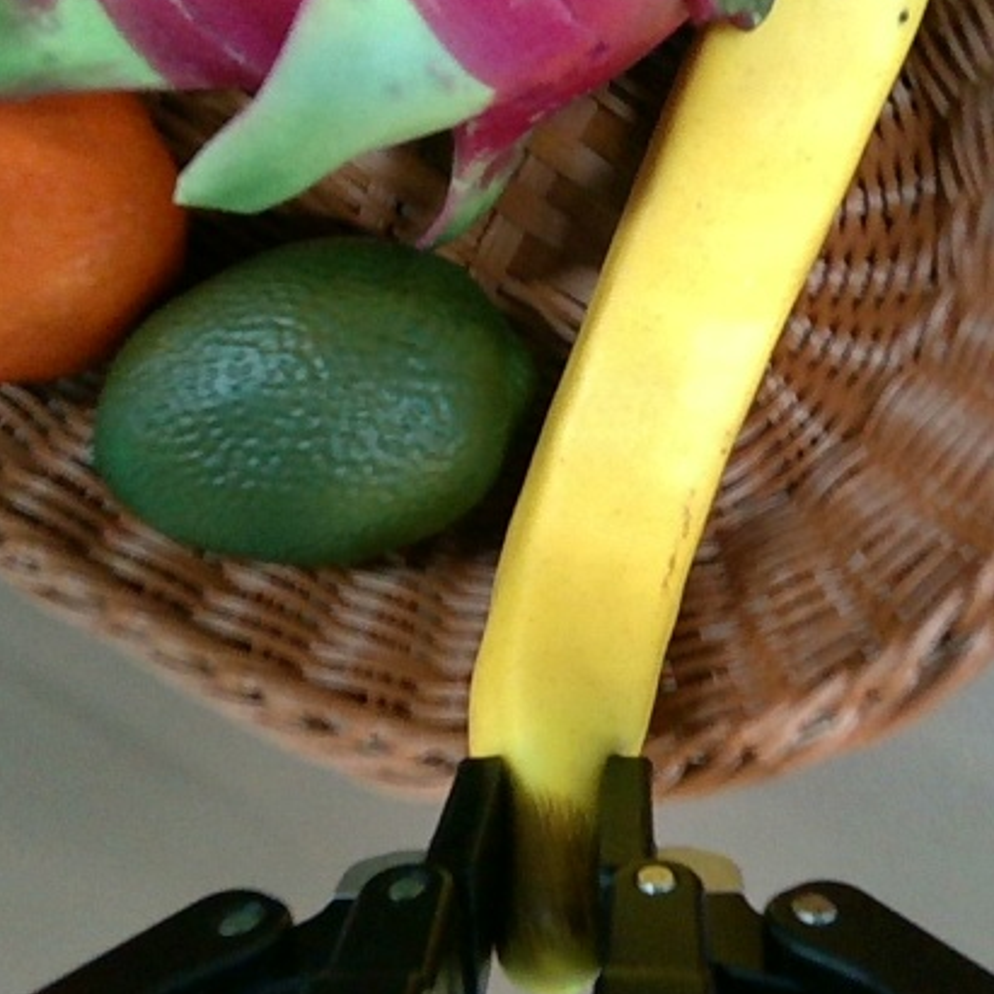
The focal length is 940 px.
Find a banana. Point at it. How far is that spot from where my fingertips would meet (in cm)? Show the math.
Where the fingertips would meet: pixel (553, 811), depth ≈ 16.4 cm
Banana: pixel (772, 110), depth ≈ 15.5 cm
Forward = object depth - fingertip depth = 15.5 - 16.4 = -0.9 cm
Right of the fingertips ≈ 3.7 cm
Down from the fingertips ≈ -12.0 cm
Distance = sqrt(forward^2 + right^2 + down^2) = sqrt((-0.9)^2 + 3.7^2 + (-12.0)^2) = 12.6 cm
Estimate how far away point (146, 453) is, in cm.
17.3
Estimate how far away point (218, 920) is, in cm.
10.8
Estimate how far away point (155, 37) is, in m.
0.13
